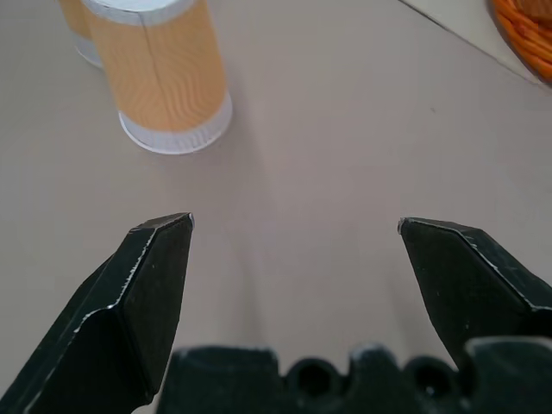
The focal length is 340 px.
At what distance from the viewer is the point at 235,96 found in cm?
22.4

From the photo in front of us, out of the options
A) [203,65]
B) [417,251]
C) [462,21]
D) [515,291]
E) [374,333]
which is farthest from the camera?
[462,21]

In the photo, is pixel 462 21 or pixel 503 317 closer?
pixel 503 317

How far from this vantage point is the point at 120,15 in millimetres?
142

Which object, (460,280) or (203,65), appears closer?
(460,280)

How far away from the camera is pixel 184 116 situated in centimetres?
19.2

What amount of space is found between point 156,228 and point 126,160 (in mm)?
136

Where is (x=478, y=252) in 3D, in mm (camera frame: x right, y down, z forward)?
(42, 9, 69)

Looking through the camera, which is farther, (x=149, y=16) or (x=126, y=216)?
(x=126, y=216)

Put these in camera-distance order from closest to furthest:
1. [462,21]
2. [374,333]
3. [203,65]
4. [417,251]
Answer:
[417,251] < [374,333] < [203,65] < [462,21]

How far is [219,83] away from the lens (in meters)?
0.200

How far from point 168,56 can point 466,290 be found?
15.4cm

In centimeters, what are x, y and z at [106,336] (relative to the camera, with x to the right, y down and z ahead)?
(-2.8, 2.2, 5.8)

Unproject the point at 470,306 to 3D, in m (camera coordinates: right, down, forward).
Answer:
(0.042, 0.021, 0.071)

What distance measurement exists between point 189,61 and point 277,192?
0.081 m

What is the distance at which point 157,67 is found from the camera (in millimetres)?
163

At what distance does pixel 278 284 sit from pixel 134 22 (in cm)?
13.3

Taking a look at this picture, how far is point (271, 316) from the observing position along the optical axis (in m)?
0.157

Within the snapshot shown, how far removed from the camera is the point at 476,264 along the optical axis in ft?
0.225

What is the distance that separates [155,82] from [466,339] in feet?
0.543

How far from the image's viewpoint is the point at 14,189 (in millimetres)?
184

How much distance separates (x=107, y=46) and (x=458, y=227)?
0.525 ft

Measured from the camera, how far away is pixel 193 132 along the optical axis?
0.202m
